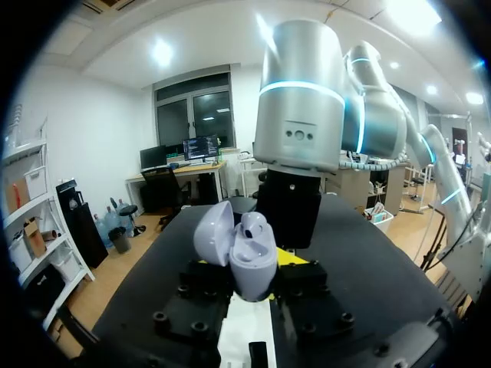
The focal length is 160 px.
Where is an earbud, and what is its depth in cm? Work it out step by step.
Position in the image: (253, 221)
Edges: (241, 226), (266, 223)
Size in the image = √((266 - 241)² + (226 - 223)²) = 25 px
True size ≈ 1.5 cm
Depth = focal length × true size / size in the image = 160 × 1.5 / 25 = 9.6 cm
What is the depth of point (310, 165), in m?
0.131
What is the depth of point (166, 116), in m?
2.726
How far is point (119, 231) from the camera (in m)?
1.369
